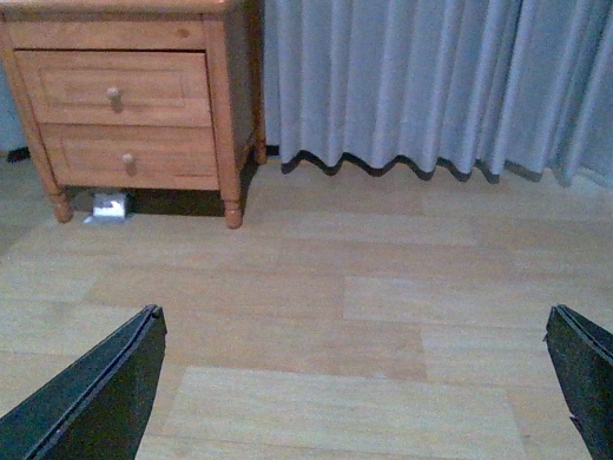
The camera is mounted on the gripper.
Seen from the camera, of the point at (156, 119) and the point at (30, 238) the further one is the point at (30, 238).
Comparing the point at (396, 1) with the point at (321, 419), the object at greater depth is the point at (396, 1).
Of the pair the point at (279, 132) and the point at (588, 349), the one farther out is the point at (279, 132).
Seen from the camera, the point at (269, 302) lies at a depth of 90.3 cm.
